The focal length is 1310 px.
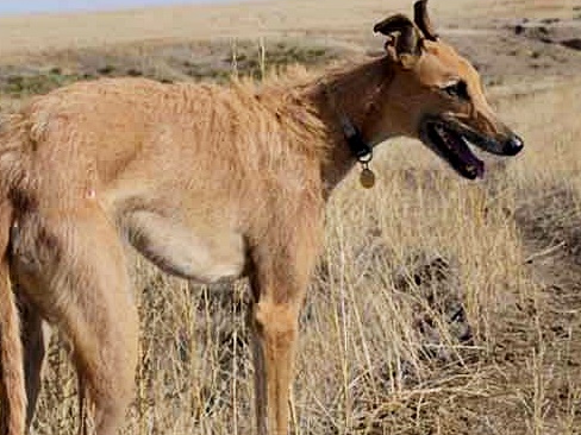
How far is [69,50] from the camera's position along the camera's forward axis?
6611 centimetres

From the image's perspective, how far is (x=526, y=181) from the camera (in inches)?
555

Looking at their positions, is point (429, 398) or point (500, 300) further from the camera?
point (500, 300)

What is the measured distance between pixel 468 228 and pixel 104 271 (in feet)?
15.2

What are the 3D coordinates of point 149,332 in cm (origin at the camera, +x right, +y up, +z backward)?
(-78, -64, -727)

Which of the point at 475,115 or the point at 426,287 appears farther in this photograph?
the point at 426,287

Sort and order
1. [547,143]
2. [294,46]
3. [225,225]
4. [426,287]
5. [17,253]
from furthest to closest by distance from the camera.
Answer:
1. [294,46]
2. [547,143]
3. [426,287]
4. [225,225]
5. [17,253]

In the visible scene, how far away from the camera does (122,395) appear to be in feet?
17.6

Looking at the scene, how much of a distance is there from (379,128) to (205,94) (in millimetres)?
1040

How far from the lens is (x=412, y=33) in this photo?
6.82 metres

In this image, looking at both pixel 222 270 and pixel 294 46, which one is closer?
pixel 222 270

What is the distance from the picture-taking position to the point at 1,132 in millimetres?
5501

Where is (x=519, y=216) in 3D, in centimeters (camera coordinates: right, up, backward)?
(216, 1, -1238)

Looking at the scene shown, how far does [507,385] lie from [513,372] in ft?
0.71

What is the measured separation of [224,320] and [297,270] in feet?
6.08

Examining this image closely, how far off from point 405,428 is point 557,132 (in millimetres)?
13087

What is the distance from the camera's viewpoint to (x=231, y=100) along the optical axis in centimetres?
673

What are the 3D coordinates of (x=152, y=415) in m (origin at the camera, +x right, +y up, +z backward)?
(-0.67, -0.97, -6.39)

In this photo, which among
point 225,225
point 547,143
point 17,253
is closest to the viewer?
point 17,253

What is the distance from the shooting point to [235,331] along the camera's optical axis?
301 inches

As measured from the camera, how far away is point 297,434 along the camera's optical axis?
6.40 metres

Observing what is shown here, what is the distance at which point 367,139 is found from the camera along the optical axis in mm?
7126

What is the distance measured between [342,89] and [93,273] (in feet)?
7.76
